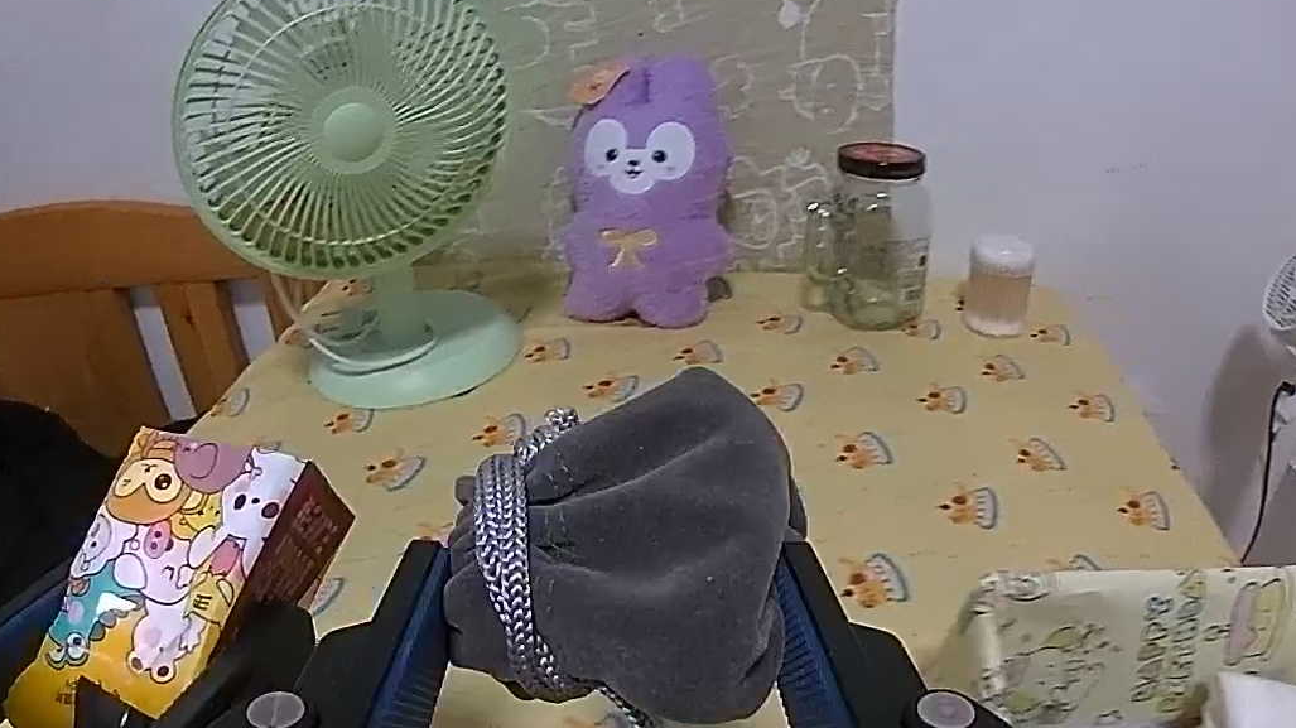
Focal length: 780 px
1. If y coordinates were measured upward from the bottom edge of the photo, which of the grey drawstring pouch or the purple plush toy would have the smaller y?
The grey drawstring pouch.
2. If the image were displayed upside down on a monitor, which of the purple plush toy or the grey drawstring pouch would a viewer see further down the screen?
The purple plush toy.
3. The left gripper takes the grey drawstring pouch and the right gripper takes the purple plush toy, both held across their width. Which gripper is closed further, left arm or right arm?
Left arm.
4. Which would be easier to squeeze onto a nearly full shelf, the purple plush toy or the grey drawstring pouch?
The grey drawstring pouch.
